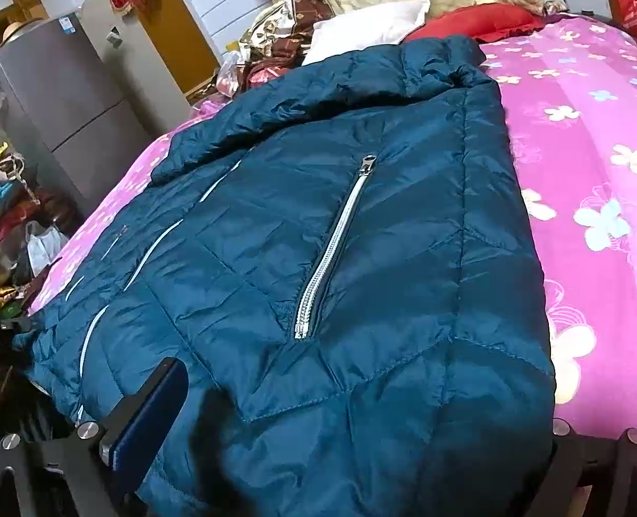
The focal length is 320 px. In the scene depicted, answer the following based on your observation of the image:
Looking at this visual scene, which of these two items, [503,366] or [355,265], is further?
[355,265]

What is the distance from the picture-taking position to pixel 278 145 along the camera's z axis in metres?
0.30

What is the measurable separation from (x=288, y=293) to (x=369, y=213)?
0.06 m

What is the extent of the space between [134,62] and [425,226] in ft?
7.05

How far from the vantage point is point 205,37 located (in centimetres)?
125.1

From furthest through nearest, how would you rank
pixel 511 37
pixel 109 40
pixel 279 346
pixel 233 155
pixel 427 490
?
1. pixel 109 40
2. pixel 511 37
3. pixel 233 155
4. pixel 279 346
5. pixel 427 490

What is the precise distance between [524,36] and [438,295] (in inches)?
29.61

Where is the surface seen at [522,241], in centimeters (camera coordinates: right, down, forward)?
(8.4, -0.8, 11.4)

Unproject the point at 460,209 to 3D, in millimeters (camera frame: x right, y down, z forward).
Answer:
(65, -23, 136)

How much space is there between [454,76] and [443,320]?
0.28m

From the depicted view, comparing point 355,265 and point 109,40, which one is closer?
point 355,265

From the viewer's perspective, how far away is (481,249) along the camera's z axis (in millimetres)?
116

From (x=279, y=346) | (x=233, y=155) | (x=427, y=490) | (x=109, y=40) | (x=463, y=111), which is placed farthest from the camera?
(x=109, y=40)

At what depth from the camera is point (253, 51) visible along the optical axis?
1.03 metres

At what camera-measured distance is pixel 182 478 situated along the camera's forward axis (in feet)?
0.32

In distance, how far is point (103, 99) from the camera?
1284 mm

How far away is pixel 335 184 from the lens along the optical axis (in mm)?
204

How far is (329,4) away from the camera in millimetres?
895

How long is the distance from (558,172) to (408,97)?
17.6 centimetres

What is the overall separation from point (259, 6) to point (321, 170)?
139.3 centimetres

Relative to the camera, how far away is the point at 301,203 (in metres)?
0.20

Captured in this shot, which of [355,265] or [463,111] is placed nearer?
[355,265]

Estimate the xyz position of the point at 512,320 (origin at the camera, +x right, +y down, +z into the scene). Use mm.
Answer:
(63, 19, 89)
